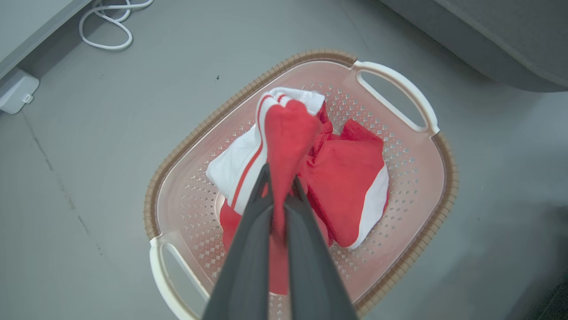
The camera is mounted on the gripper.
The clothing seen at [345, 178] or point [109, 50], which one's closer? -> clothing seen at [345, 178]
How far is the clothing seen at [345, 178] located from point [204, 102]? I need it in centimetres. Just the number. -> 30.6
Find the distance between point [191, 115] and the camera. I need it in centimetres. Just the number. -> 41.4
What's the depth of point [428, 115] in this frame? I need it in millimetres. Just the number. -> 212
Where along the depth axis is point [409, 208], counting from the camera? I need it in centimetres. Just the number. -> 24.4
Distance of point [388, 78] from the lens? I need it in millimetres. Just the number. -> 222
